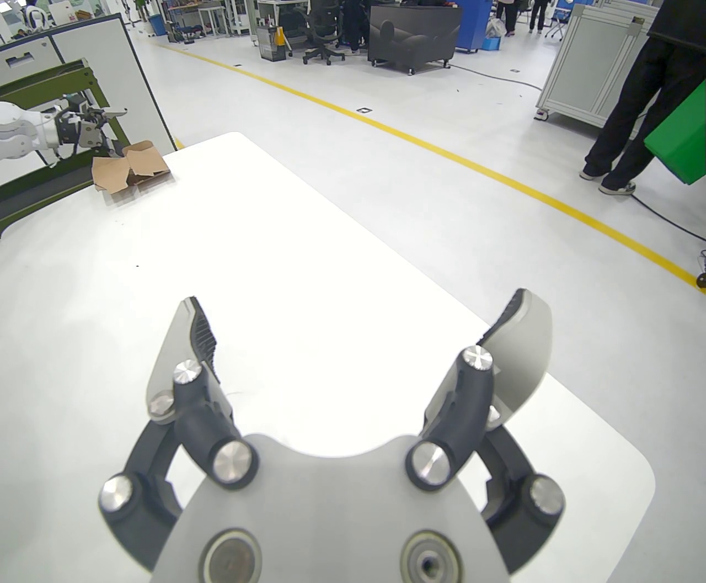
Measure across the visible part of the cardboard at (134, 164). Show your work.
Physical size ~ 14.5 cm
Opposite edges: (92, 179), (160, 155)
Size in pixels = sqrt((160 - 92)**2 + (179 - 155)**2) = 72 px
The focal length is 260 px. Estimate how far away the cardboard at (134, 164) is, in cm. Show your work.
Distance from the camera = focal length * physical size / size in pixels = 260 * 14.5 / 72 = 52.4 cm
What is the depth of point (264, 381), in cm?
30.0
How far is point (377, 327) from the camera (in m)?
0.339
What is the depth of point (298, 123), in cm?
211.4
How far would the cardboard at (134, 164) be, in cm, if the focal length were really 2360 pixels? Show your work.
Distance from the camera = focal length * physical size / size in pixels = 2360 * 14.5 / 72 = 475.3 cm
